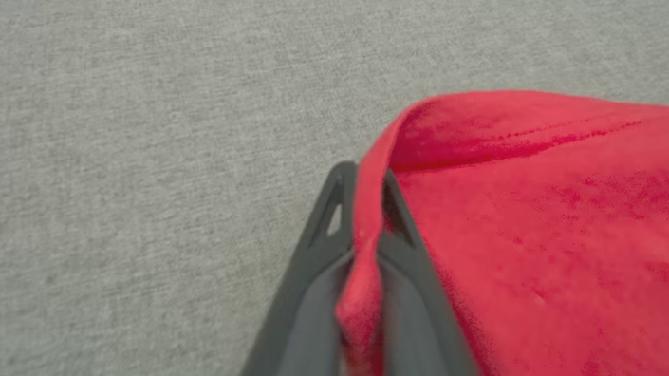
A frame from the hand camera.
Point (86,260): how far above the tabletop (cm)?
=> 0.0 cm
